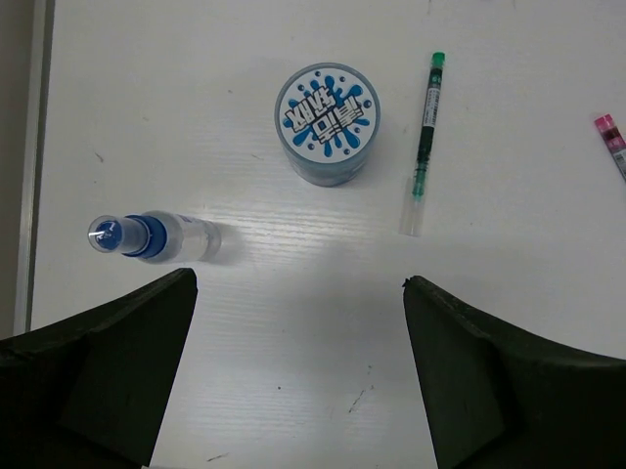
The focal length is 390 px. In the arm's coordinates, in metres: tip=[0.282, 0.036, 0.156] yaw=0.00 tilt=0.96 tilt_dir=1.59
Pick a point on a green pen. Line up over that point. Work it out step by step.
Green pen: at (416, 188)
Where the gripper would land: (312, 275)
Error right in the image ≈ 0.078 m
Error up in the image ≈ 0.067 m
Image right, in the arm's axes = (cos(yaw), sin(yaw)) = (cos(0.00), sin(0.00)) = (1.000, 0.000)
Image up, in the arm's axes = (-sin(yaw), cos(yaw)) = (0.000, 1.000)
Move = error right × image right + error up × image up = 0.078 × (1.000, 0.000) + 0.067 × (0.000, 1.000) = (0.078, 0.067) m
Goal = tip + move = (0.282, 0.036) + (0.078, 0.067) = (0.360, 0.103) m
Length of the move = √(0.078² + 0.067²) = 0.103 m
Lined up before moving (within 0.02 m)? 0.103 ≥ 0.02, so no
